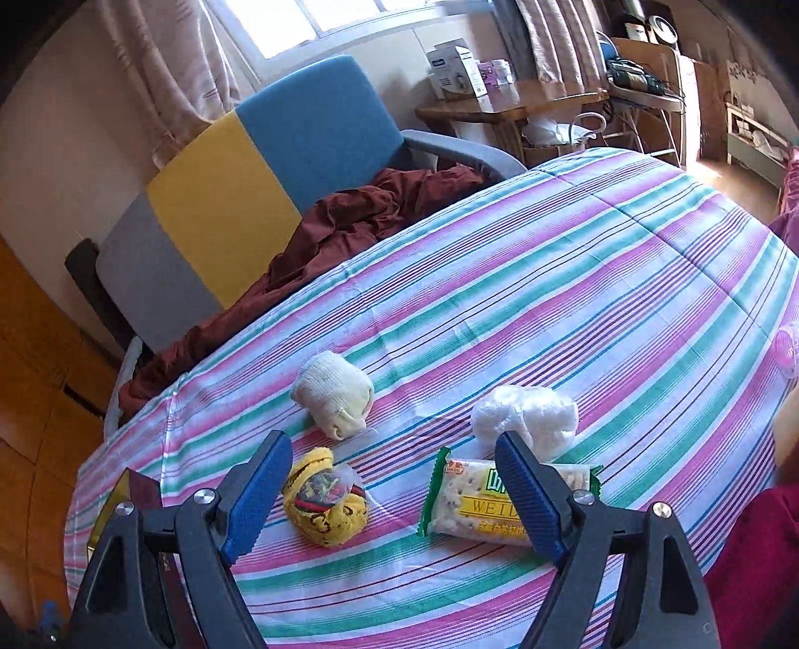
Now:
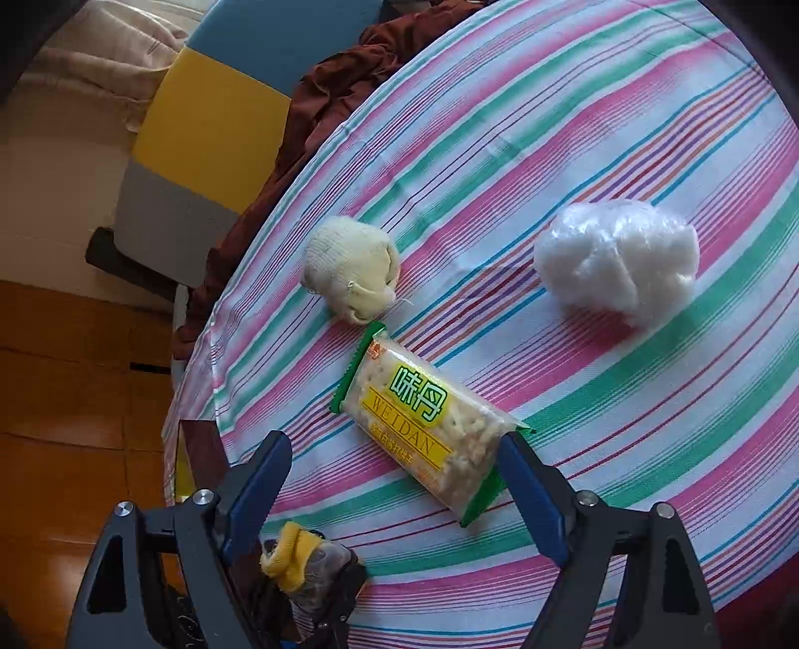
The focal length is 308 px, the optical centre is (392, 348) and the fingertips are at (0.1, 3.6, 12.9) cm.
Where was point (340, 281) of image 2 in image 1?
[333, 405]
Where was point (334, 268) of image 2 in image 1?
[330, 394]
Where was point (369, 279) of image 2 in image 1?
[353, 409]
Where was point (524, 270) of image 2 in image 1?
[462, 422]
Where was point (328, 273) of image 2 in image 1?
[323, 396]
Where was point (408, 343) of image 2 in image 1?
[371, 459]
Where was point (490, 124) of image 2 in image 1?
[461, 309]
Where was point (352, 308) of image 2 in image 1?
[336, 427]
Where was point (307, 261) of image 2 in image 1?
[304, 381]
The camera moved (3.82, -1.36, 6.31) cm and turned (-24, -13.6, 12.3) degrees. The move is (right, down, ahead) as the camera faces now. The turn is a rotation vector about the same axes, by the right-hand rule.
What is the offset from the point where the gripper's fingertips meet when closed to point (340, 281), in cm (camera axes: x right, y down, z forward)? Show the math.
Same point in image 1: (333, 405)
Lens distortion: small
Without the rotation = (333, 405) rotated by (24, 13.6, -12.3) degrees = (407, 278)
Shift in x = 407 − 340 = 67 px
Pixels from centre = 407 − 392 = 15 px
Depth = (focal length × move right − pixels from centre × move ahead) / shift = (308 × 3.82 − 15 × 6.31) / 67 = (1176.56 − 94.65) / 67 = 1081.91 / 67 = 16.1 cm
Right of the camera = (x − centre x) × depth / focal length = (340 − 392) × 16.1 / 308 = -2.7 cm
Down from the camera = (y − centre y) × depth / focal length = (281 − 348) × 16.1 / 308 = -3.5 cm
Offset = (right, down, depth) − fingertips = (-2.7, -3.5, 16.1) − (0.1, 3.6, 12.9) = (-2.8, -7.1, 3.2) cm
Between the fingers? no
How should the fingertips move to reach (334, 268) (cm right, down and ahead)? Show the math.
Same point in image 1: (330, 394)
Lens distortion: small
Without the rotation = (330, 394) rotated by (24, 13.6, -12.3) degrees = (401, 268)
Shift in x = 401 − 334 = 67 px
Pixels from centre = 401 − 392 = 9 px
Depth = (focal length × move right − pixels from centre × move ahead) / shift = (308 × 3.82 − 9 × 6.31) / 67 = (1176.56 − 56.79) / 67 = 1119.77 / 67 = 16.7 cm
Right of the camera ≈ -3.3 cm
Down from the camera ≈ -4.5 cm
Offset = (right, down, depth) − fingertips = (-3.3, -4.5, 16.7) − (0.1, 3.6, 12.9) = (-3.4, -8.1, 3.8) cm
Between the fingers? no
